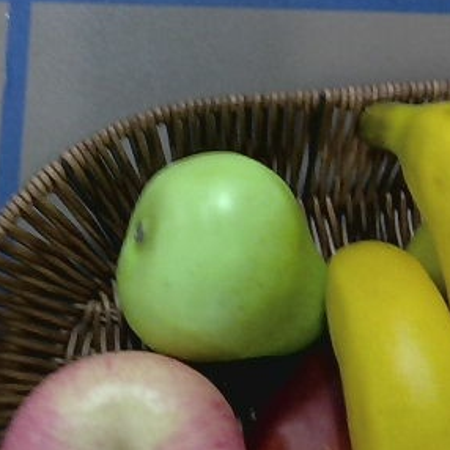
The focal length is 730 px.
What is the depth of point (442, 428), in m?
0.198
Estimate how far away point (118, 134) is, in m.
0.274
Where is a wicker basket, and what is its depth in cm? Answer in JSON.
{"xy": [33, 302], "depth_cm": 28.2}
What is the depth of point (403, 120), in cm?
24.8
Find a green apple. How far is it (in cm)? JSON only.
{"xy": [222, 266], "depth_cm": 23.6}
